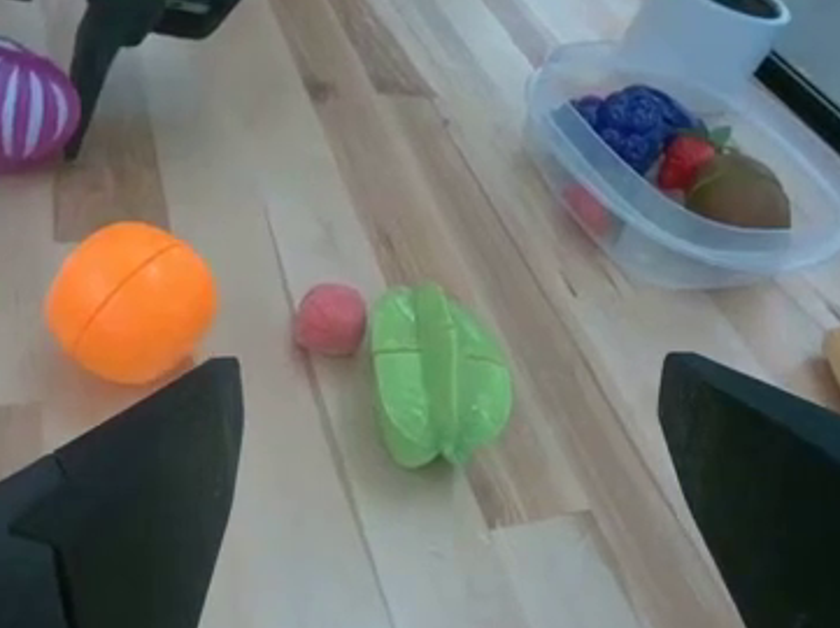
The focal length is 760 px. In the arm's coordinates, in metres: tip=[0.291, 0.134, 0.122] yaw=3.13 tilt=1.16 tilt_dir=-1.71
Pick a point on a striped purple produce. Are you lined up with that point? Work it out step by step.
Striped purple produce: at (10, 98)
Spot straight below the gripper: below the image
Gap right in the image ≈ -0.129 m
Gap up in the image ≈ 0.182 m
Image right, in the arm's axes = (cos(yaw), sin(yaw)) = (cos(3.13), sin(3.13)) = (-1.000, 0.012)
Image up, in the arm's axes = (-sin(yaw), cos(yaw)) = (-0.012, -1.000)
Move = gap right * image right + gap up * image up = -0.129 * (-1.000, 0.012) + 0.182 * (-0.012, -1.000) = (0.127, -0.184) m
Target = tip + move = (0.291, 0.134) + (0.127, -0.184) = (0.418, -0.050) m
Length of the move = sqrt(0.127^2 + (-0.184)^2) = 0.224 m
Lined up (within 0.02 m)? 0.224 >= 0.02, so no
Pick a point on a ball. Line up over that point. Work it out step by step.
Ball: at (133, 298)
Spot straight below the gripper: below the image
Gap right in the image ≈ -0.061 m
Gap up in the image ≈ 0.090 m
Image right, in the arm's axes = (cos(yaw), sin(yaw)) = (cos(3.13), sin(3.13)) = (-1.000, 0.012)
Image up, in the arm's axes = (-sin(yaw), cos(yaw)) = (-0.012, -1.000)
Move = gap right * image right + gap up * image up = -0.061 * (-1.000, 0.012) + 0.090 * (-0.012, -1.000) = (0.060, -0.091) m
Target = tip + move = (0.291, 0.134) + (0.060, -0.091) = (0.351, 0.043) m
Length of the move = sqrt(0.060^2 + (-0.091)^2) = 0.109 m
Lined up already (within 0.02 m)? 0.109 >= 0.02, so no
